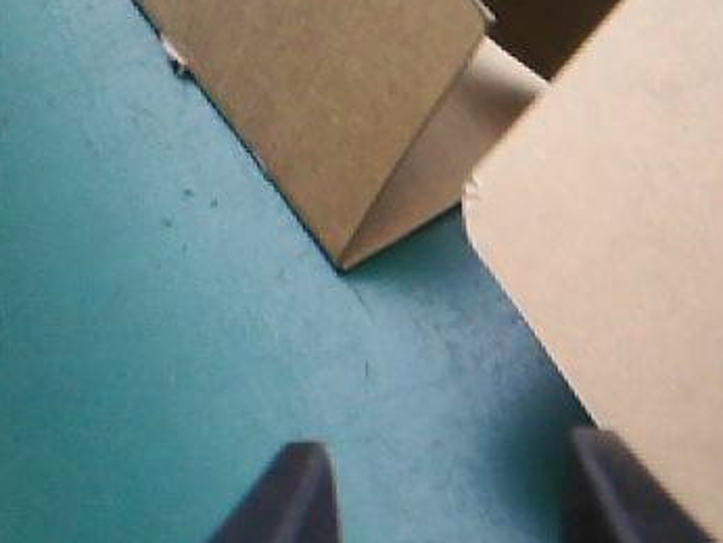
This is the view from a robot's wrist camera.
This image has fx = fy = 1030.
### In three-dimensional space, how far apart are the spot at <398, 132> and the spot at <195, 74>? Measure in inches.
Approx. 4.0 in.

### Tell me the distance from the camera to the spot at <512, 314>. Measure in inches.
Approx. 12.8 in.

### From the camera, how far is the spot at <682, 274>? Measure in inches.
Approx. 9.7 in.

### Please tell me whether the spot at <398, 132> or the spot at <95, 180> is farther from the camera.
The spot at <95, 180>.

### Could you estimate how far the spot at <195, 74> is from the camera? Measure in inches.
Approx. 15.1 in.

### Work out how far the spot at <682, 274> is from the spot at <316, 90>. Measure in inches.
Approx. 5.7 in.

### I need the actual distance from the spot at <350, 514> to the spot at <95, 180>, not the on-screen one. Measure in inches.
Approx. 6.0 in.

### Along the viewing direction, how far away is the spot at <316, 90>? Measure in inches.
Approx. 13.4 in.

